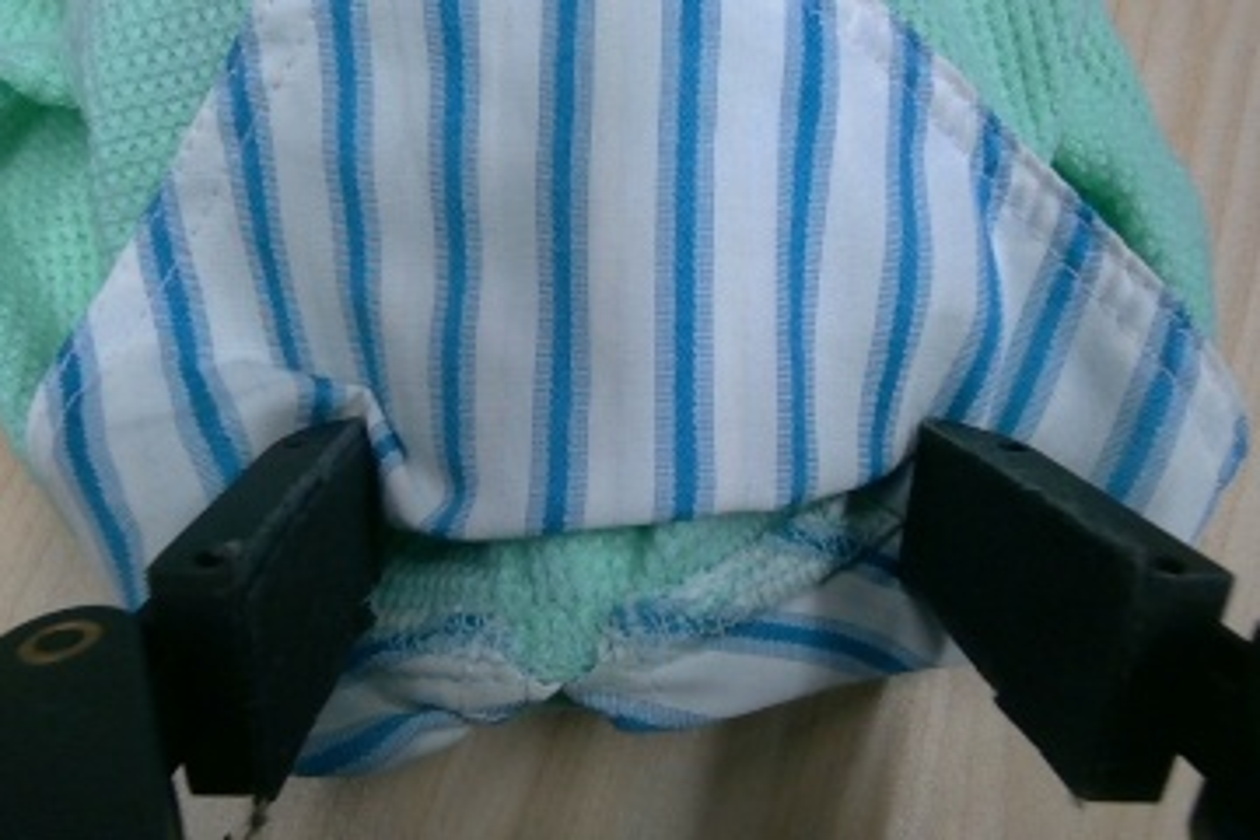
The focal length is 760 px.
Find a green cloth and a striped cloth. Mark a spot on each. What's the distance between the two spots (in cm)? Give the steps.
Green cloth: pixel (50, 131), depth ≈ 9.9 cm
Striped cloth: pixel (642, 243), depth ≈ 8.1 cm
Offset across the image ≈ 7.9 cm
Depth offset = 9.9 - 8.1 = 1.8 cm
Total distance = sqrt(offset across the image^2 + depth offset^2) = sqrt(7.9^2 + 1.8^2) = 8.1 cm
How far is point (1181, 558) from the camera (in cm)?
6.2
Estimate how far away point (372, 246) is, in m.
0.083
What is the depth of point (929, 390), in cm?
8.6
